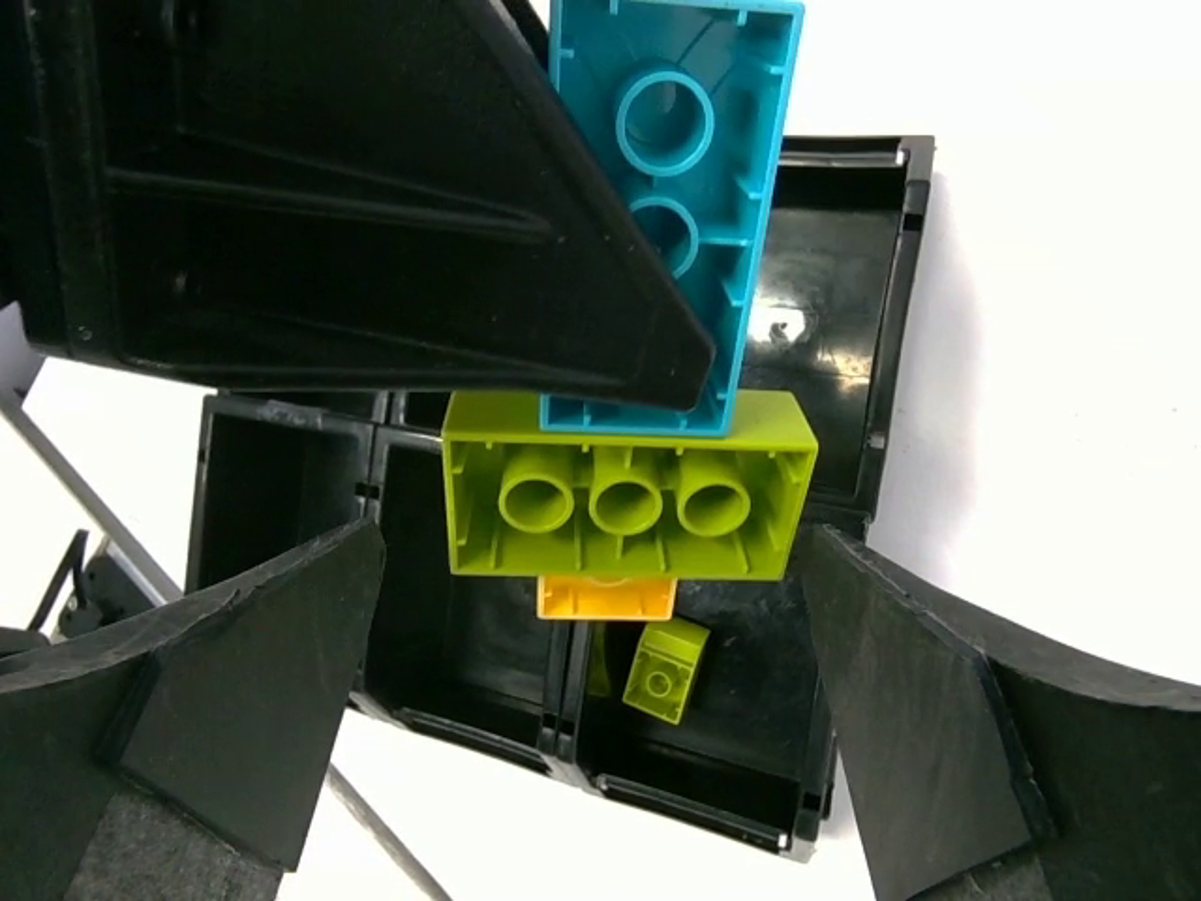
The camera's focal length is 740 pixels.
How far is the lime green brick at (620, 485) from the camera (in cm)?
12.9
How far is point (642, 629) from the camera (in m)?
0.400
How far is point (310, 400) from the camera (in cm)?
41.5
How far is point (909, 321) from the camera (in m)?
0.370
